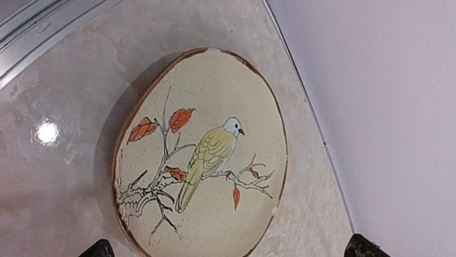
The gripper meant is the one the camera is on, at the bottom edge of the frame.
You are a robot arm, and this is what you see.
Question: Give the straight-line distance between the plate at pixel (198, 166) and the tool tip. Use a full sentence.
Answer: The Euclidean distance from the gripper fingertips to the plate at pixel (198, 166) is 5.4 in.

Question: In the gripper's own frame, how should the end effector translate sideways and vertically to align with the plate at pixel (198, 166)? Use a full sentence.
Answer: In the gripper frame, pointing the fingers straight at the plate at pixel (198, 166) calls for a shift of 0.9 in to the left and 1.9 in down.

